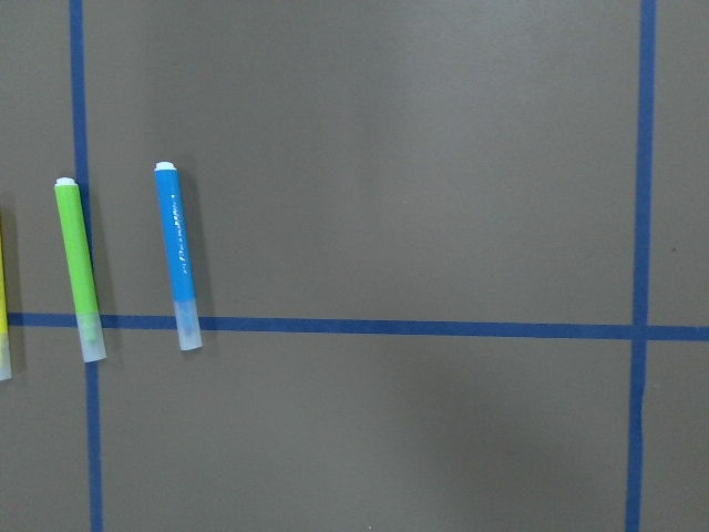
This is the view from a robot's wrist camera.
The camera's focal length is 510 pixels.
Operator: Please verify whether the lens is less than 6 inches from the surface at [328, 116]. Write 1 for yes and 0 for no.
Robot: 0
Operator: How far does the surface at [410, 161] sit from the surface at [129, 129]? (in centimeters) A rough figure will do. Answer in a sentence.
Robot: The vector from the surface at [129, 129] to the surface at [410, 161] has a length of 21 centimeters.
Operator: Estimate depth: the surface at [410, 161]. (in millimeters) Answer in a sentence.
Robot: In this image, the depth of the surface at [410, 161] is roughly 358 millimeters.
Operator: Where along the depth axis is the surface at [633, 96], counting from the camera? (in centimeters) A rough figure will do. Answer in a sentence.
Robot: The surface at [633, 96] is at a depth of 34 centimeters.
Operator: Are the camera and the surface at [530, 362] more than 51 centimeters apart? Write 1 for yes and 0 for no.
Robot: 0
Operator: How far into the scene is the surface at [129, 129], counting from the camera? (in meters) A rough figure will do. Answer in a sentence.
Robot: Along the camera's viewing axis, the surface at [129, 129] is 0.37 meters out.
